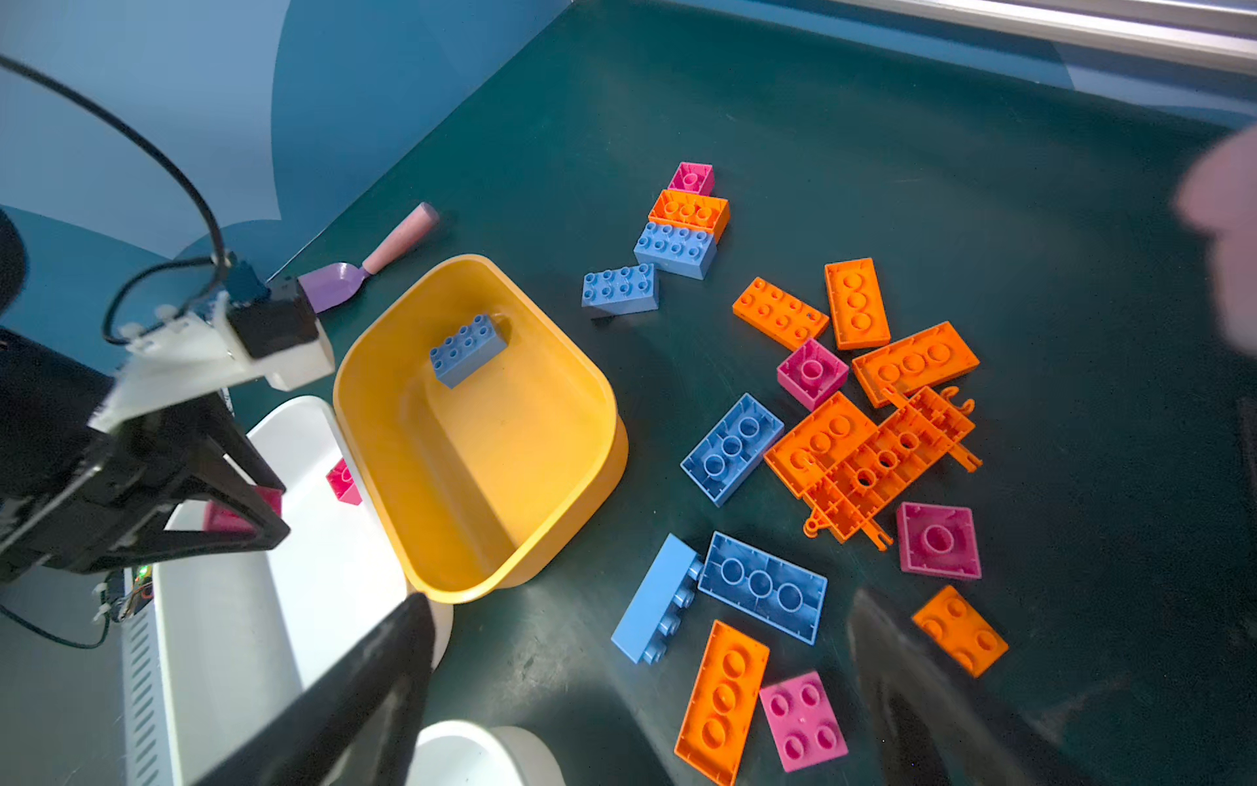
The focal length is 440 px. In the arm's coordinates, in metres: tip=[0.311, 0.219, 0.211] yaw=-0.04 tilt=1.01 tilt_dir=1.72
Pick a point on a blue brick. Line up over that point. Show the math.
Blue brick: pixel (757, 582)
Spot straight below the gripper: (719, 624)
Error right in the image ≈ 0.023 m
Error up in the image ≈ 0.020 m
Image right, in the arm's axes = (cos(yaw), sin(yaw)) = (cos(-0.04), sin(-0.04)) = (0.999, -0.040)
Image up, in the arm's axes = (-sin(yaw), cos(yaw)) = (0.040, 0.999)
Move = error right × image right + error up × image up = 0.023 × (0.999, -0.040) + 0.020 × (0.040, 0.999) = (0.024, 0.019) m
New position = tip + move = (0.311, 0.219) + (0.024, 0.019) = (0.335, 0.238) m
Length of the move = √(0.024² + 0.019²) = 0.031 m
Lined up already (within 0.02 m)? 0.031 ≥ 0.02, so no
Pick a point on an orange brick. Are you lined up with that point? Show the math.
Orange brick: pixel (735, 659)
Spot straight below the gripper: (719, 624)
Error right in the image ≈ 0.007 m
Error up in the image ≈ -0.016 m
Image right, in the arm's axes = (cos(yaw), sin(yaw)) = (cos(-0.04), sin(-0.04)) = (0.999, -0.040)
Image up, in the arm's axes = (-sin(yaw), cos(yaw)) = (0.040, 0.999)
Move = error right × image right + error up × image up = 0.007 × (0.999, -0.040) + (-0.016) × (0.040, 0.999) = (0.006, -0.016) m
New position = tip + move = (0.311, 0.219) + (0.006, -0.016) = (0.317, 0.203) m
Length of the move = √(0.006² + (-0.016)²) = 0.017 m
Lined up (within 0.02 m)? 0.017 < 0.02, so yes
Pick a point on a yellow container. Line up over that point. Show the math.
Yellow container: pixel (491, 465)
Spot straight below the gripper: (719, 624)
Error right in the image ≈ -0.171 m
Error up in the image ≈ 0.106 m
Image right, in the arm's axes = (cos(yaw), sin(yaw)) = (cos(-0.04), sin(-0.04)) = (0.999, -0.040)
Image up, in the arm's axes = (-sin(yaw), cos(yaw)) = (0.040, 0.999)
Move = error right × image right + error up × image up = -0.171 × (0.999, -0.040) + 0.106 × (0.040, 0.999) = (-0.167, 0.113) m
New position = tip + move = (0.311, 0.219) + (-0.167, 0.113) = (0.144, 0.332) m
Length of the move = √((-0.167)² + 0.113²) = 0.202 m
Lined up already (within 0.02 m)? 0.202 ≥ 0.02, so no
